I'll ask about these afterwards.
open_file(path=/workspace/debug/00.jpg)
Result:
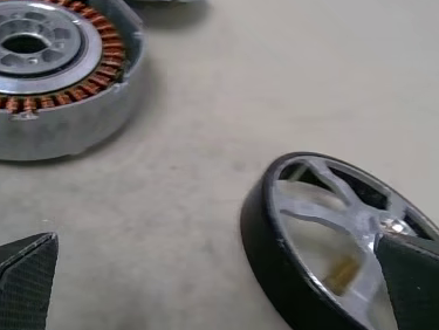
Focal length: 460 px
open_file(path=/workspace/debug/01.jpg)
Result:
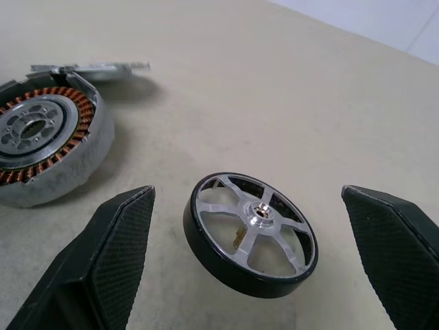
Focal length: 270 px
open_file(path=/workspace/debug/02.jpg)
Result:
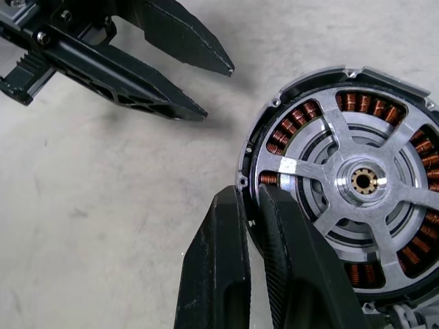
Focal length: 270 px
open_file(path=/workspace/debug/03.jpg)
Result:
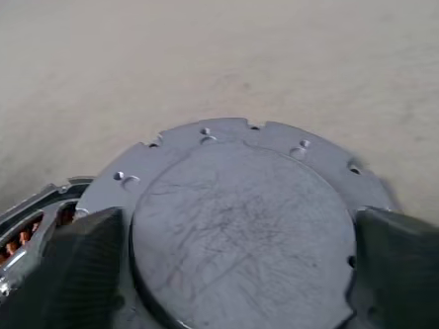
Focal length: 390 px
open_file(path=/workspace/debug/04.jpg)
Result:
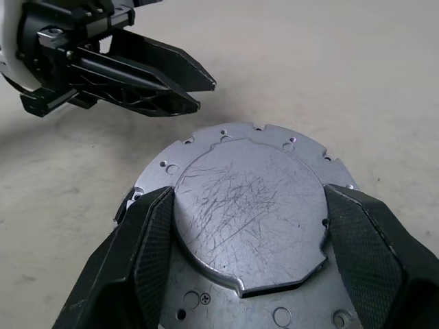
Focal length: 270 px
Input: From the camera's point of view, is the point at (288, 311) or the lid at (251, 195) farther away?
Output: The lid at (251, 195).
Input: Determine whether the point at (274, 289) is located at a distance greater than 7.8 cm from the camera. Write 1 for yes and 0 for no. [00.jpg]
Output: 1
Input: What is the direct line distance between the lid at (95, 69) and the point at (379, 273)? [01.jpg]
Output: Around 20.5 cm.
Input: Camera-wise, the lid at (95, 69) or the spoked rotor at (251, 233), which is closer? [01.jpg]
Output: The spoked rotor.
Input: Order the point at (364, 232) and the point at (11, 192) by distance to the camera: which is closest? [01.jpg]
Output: The point at (364, 232).
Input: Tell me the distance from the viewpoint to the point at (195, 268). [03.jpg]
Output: Around 9.1 cm.
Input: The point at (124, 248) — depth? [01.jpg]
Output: Around 7.3 cm.
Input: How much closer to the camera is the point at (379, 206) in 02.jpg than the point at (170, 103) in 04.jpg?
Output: 3.6 cm.
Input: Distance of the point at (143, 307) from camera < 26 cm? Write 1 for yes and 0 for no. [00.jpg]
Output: 1
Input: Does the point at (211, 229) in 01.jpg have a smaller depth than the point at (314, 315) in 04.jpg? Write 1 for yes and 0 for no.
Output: 0
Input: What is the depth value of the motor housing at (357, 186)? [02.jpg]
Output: Around 9.4 cm.
